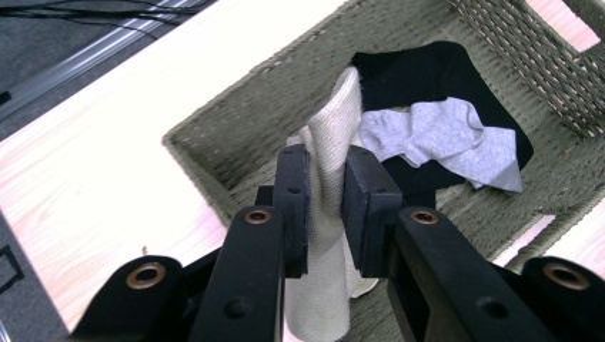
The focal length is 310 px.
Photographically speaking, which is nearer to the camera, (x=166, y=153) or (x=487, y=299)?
(x=487, y=299)

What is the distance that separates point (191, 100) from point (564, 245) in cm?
47.4

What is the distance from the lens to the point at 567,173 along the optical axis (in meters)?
0.32

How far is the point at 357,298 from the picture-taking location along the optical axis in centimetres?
33.6

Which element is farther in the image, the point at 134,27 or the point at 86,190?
the point at 134,27

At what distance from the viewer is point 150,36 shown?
1.12m

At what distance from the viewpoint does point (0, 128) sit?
1053mm

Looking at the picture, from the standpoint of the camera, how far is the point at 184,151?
0.28m

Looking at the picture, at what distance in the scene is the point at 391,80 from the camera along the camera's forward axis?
14.77 inches

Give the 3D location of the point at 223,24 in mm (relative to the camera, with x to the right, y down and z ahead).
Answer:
(-105, -193, 407)

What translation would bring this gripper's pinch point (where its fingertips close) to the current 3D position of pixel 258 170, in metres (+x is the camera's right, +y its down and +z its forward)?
(-0.061, -0.003, 0.251)

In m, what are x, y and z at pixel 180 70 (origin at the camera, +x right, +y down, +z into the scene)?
(-0.157, -0.129, 0.395)

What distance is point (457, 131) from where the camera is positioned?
0.34 m

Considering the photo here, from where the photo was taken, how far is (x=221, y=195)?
295mm

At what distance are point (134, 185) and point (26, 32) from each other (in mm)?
1234

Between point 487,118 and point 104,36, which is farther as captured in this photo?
point 104,36

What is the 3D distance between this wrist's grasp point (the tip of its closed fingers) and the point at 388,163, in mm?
250

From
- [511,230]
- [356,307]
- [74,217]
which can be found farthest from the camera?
[74,217]

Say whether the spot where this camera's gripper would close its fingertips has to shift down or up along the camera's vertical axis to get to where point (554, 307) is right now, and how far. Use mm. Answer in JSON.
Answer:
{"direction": "down", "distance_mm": 21}

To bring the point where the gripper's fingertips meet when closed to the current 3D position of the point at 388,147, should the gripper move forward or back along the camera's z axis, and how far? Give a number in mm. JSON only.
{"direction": "forward", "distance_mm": 229}

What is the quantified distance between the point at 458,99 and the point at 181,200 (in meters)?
0.35

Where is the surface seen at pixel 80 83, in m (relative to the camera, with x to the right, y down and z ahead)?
(-0.789, -0.313, 1.091)

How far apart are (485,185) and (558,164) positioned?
9.0 centimetres

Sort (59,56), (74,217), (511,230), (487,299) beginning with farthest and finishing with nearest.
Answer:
(59,56) → (74,217) → (511,230) → (487,299)

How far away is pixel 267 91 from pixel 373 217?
0.25 meters

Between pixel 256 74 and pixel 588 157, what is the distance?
344 mm

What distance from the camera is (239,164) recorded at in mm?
364
